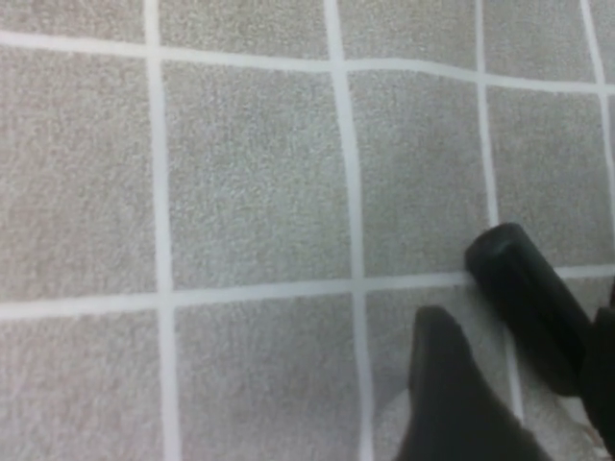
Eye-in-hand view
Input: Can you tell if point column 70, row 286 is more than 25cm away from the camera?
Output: No
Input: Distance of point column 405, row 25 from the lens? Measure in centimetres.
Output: 15.3
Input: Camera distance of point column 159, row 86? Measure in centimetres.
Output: 12.8
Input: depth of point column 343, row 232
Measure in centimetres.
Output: 13.8
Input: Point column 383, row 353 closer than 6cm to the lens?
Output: No
